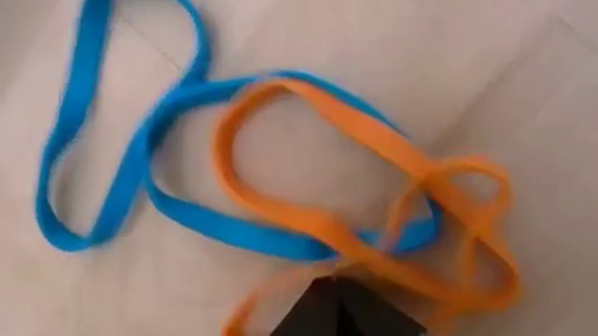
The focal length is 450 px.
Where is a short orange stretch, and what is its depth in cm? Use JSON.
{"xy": [459, 297], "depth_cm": 9.6}
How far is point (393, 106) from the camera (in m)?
0.095
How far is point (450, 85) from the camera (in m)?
0.092
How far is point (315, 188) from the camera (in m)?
0.101
